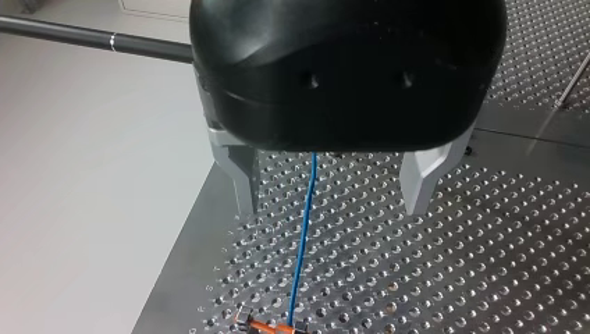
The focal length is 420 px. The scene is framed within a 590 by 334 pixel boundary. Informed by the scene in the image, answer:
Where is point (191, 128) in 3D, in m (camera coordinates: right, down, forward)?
(-0.410, -0.183, 1.617)

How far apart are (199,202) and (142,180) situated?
1106 mm

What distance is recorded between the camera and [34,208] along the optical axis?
1373 millimetres

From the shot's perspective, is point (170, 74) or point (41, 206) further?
point (170, 74)

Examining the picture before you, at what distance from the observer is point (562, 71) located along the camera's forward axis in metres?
0.61

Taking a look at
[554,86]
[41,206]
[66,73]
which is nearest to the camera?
[554,86]

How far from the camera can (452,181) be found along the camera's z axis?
474 mm

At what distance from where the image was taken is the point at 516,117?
54.7cm

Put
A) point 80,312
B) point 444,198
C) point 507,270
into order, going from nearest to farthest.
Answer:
point 507,270, point 444,198, point 80,312

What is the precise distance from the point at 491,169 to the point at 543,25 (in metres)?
0.36

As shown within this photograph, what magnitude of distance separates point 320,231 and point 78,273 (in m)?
1.08

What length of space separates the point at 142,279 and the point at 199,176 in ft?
1.33

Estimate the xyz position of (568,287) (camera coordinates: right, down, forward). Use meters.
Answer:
(0.252, 0.104, 0.396)

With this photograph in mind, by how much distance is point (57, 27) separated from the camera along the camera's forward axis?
2.268ft

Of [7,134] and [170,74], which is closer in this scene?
[7,134]

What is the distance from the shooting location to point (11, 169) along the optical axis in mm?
1473

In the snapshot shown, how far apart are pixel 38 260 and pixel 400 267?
1.23 m

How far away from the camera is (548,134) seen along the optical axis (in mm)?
528

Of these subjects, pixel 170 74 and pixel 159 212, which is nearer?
pixel 159 212

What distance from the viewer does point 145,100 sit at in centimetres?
170.4

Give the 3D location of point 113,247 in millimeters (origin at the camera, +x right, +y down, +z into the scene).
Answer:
(-567, 216, 1302)

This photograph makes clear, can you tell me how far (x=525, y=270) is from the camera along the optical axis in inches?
15.89
